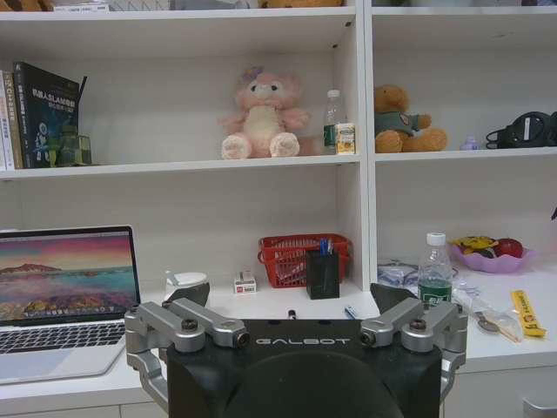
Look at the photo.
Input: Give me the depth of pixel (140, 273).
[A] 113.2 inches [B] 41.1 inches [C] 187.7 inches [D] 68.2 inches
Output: [B] 41.1 inches
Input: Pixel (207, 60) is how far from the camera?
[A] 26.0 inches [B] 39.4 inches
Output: [B] 39.4 inches
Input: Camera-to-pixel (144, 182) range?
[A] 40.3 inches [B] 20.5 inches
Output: [A] 40.3 inches
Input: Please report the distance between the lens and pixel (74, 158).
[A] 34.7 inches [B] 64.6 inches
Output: [A] 34.7 inches
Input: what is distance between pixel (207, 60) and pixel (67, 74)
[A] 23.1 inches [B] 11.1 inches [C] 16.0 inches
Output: [C] 16.0 inches
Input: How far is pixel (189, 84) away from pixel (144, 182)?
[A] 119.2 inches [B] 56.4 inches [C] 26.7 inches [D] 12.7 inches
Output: [D] 12.7 inches
